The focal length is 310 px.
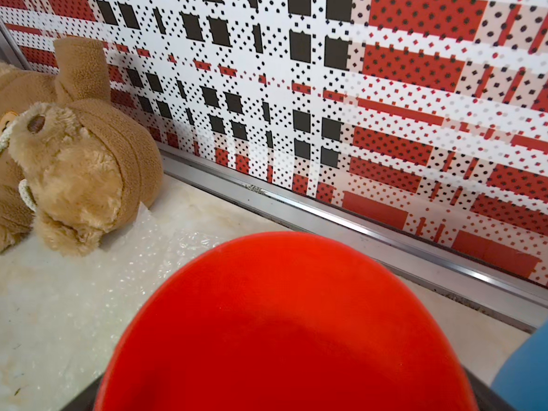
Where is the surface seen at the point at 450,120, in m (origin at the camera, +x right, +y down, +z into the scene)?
(0.135, -0.060, 0.239)

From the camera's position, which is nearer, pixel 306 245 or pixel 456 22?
pixel 306 245

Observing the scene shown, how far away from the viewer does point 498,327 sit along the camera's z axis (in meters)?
0.24

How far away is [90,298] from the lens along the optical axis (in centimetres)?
27.5

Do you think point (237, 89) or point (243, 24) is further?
point (237, 89)

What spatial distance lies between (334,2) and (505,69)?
11.9 centimetres

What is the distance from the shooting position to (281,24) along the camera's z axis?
0.25 metres

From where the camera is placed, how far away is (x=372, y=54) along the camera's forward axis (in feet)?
0.77

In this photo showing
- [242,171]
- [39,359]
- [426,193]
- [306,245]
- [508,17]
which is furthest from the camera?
[242,171]

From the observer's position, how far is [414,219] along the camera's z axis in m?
0.32

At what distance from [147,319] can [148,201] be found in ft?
0.80

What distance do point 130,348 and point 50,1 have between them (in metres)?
0.44

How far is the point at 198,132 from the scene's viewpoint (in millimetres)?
402

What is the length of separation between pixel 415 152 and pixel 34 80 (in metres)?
0.38

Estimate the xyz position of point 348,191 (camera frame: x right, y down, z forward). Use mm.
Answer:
(82, -14, 342)

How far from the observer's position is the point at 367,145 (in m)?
0.29

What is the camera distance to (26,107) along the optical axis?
306 mm

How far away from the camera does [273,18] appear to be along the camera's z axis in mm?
254

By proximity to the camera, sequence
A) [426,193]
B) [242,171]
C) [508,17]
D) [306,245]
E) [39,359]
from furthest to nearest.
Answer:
[242,171]
[426,193]
[39,359]
[508,17]
[306,245]

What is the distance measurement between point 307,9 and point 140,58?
21.6 centimetres

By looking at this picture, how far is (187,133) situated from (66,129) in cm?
16.3

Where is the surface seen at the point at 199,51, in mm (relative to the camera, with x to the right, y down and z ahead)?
(-74, -141, 315)
